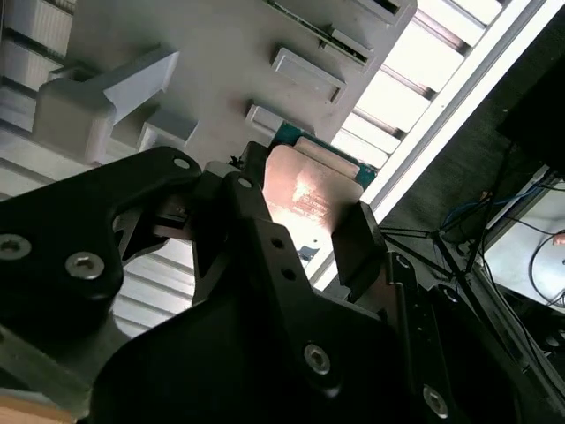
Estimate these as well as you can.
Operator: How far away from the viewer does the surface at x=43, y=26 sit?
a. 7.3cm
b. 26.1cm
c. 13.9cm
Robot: b
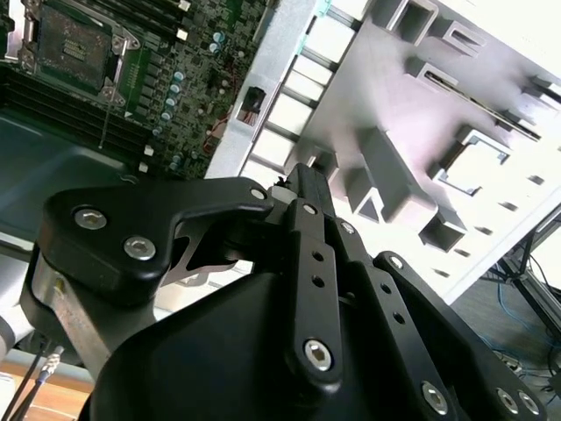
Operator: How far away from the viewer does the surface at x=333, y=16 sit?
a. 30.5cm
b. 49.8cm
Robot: a
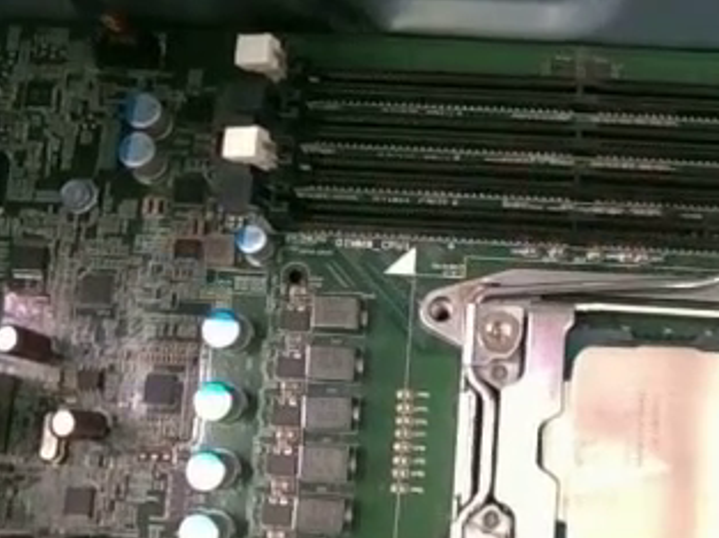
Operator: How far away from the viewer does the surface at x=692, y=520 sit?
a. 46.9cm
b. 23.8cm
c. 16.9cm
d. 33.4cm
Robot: c
